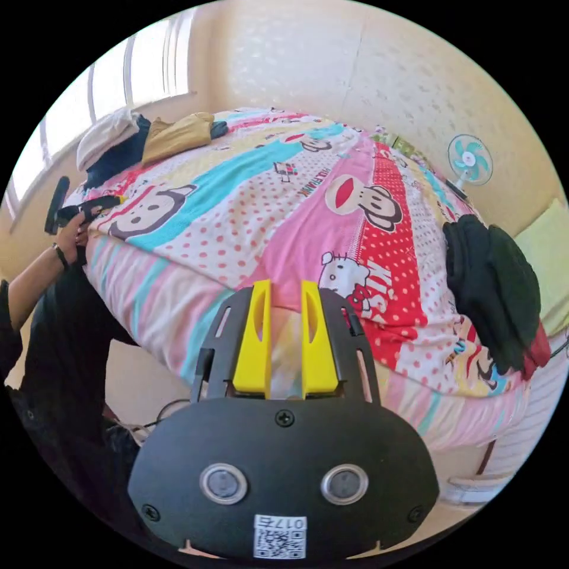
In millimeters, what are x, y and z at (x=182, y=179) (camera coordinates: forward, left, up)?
(246, 201, 216)

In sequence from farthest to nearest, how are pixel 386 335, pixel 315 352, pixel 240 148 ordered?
pixel 240 148 > pixel 386 335 > pixel 315 352

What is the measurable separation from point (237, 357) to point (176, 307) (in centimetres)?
9.8

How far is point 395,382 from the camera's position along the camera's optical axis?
0.119 metres

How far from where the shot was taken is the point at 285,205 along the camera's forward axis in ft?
0.776

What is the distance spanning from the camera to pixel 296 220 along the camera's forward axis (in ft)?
0.717

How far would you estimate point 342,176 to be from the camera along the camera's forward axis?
1.068 ft

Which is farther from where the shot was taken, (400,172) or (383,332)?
(400,172)

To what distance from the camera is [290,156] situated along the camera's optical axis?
34.5 centimetres

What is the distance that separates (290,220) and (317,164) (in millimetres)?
263

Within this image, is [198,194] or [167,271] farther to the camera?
[198,194]

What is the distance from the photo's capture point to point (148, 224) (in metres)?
0.171

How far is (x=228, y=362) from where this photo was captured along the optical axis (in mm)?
67

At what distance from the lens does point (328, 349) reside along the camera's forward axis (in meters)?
0.072

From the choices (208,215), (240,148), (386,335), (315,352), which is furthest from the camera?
(240,148)

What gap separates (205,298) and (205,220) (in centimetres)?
11.1

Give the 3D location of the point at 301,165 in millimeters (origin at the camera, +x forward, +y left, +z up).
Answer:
(326, -40, 293)

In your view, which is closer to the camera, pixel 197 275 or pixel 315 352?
pixel 315 352

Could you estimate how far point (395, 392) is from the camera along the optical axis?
0.116 m

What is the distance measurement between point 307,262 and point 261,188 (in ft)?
0.555

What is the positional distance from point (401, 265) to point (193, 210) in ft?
0.990

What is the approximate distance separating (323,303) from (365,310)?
76mm

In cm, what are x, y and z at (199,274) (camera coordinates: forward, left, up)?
(14.6, 8.1, 1.6)
